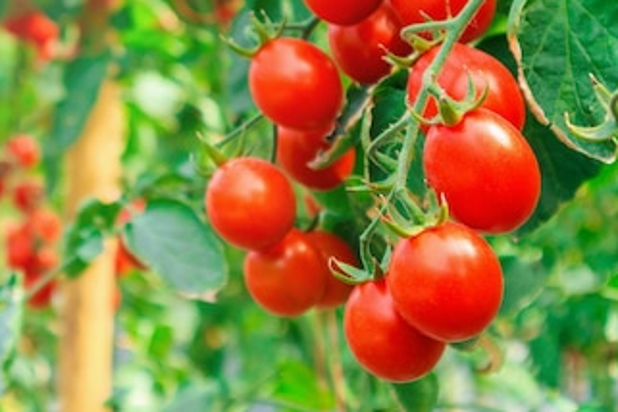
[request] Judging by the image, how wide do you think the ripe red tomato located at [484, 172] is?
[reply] approximately 1.2 inches
